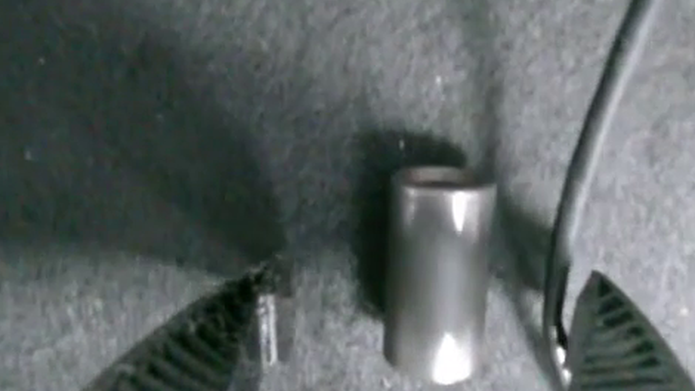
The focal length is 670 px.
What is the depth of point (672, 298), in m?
0.14
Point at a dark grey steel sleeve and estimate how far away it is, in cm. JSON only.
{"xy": [442, 209], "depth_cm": 11.8}
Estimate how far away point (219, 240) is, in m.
0.14
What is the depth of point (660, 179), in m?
0.13
